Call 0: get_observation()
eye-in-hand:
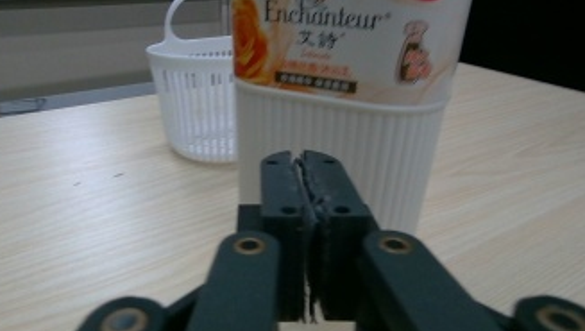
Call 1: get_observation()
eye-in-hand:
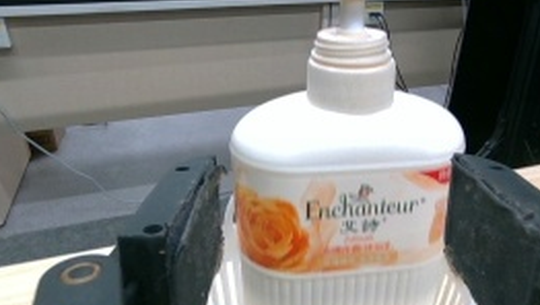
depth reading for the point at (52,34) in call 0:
131.8 cm
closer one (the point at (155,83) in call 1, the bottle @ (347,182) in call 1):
The bottle @ (347,182) in call 1
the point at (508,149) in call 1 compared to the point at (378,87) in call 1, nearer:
The point at (378,87) in call 1
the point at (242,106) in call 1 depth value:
159.2 cm
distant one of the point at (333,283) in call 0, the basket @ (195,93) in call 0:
The basket @ (195,93) in call 0
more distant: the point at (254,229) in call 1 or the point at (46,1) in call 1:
The point at (46,1) in call 1
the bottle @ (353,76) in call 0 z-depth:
15.4 cm
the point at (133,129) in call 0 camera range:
41.2 cm
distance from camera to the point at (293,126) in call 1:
17.0 cm
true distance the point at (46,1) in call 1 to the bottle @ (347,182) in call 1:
86.8 cm
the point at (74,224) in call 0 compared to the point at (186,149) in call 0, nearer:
The point at (74,224) in call 0
